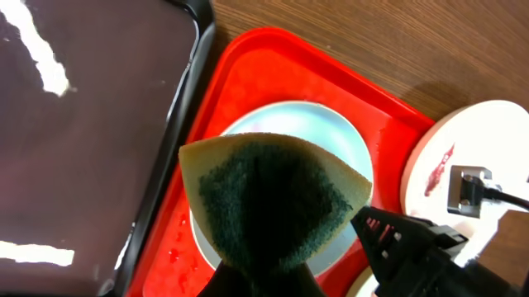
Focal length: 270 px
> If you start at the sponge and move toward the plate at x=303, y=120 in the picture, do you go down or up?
up
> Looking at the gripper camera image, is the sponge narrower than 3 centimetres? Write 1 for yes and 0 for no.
0
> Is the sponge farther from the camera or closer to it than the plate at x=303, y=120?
closer
